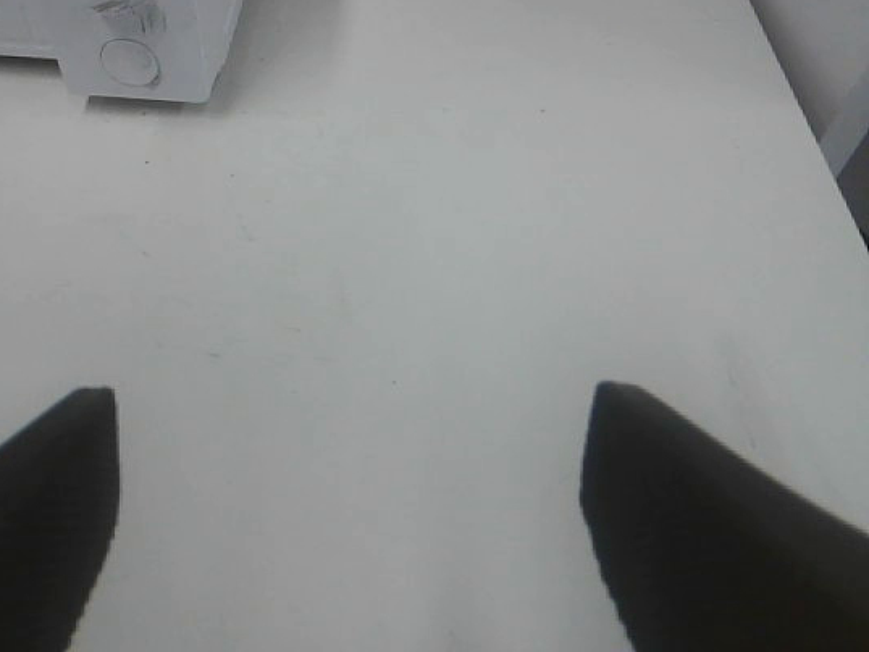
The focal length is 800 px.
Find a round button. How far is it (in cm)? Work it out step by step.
Position in the image: (131, 63)
Opposite edges: (102, 62), (157, 62)
Span in pixels = 157 − 102 = 55 px
Real span ≈ 3.5 cm
Depth = focal length × real span / span in pixels = 800 × 3.5 / 55 = 50.9 cm
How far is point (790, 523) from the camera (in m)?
0.08
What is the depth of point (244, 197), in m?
0.49
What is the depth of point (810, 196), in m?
0.51
